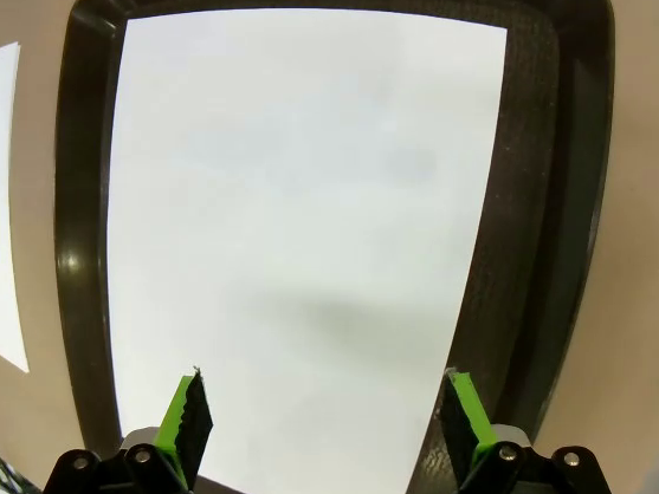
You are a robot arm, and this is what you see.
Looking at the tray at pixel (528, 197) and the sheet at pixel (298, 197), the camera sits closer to the tray.
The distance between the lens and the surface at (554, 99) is 16 centimeters.
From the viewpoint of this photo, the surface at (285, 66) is 19 centimeters away.
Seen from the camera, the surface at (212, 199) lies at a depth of 22 centimeters.
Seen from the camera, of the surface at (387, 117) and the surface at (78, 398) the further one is the surface at (78, 398).
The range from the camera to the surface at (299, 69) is 19 centimeters.
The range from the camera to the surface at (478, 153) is 18 centimeters.
